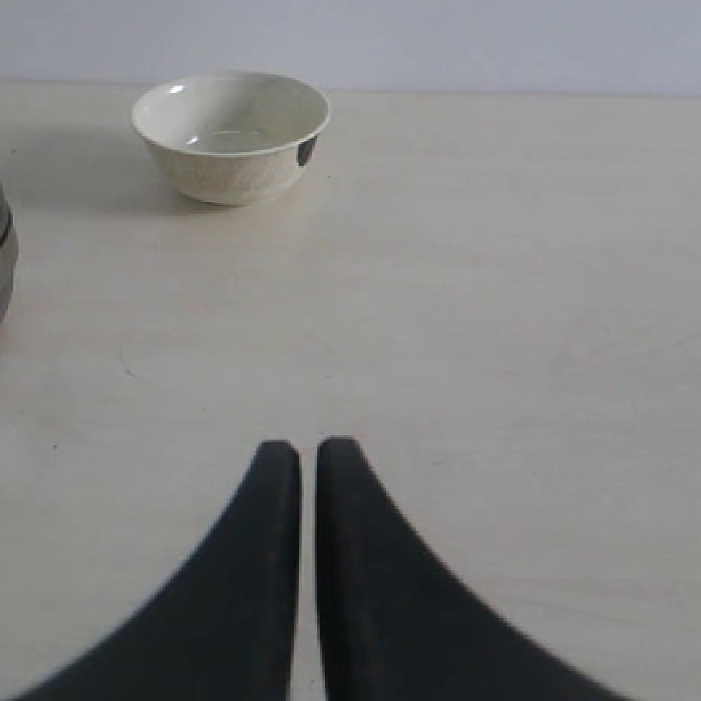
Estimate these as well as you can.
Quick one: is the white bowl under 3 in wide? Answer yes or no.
no
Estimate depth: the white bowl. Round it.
22 in
